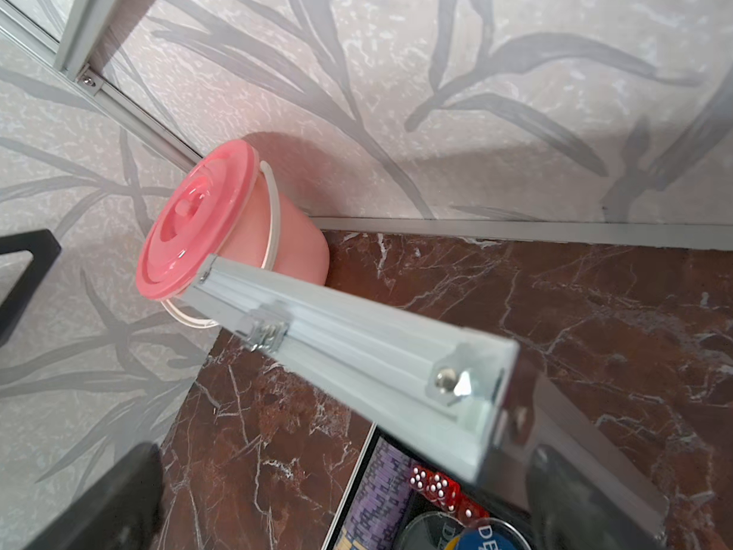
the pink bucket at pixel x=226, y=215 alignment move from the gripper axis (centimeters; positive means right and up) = -12.2, -8.9
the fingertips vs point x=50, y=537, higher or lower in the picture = higher
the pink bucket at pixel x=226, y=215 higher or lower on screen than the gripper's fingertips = higher
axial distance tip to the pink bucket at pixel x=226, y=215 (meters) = 0.325
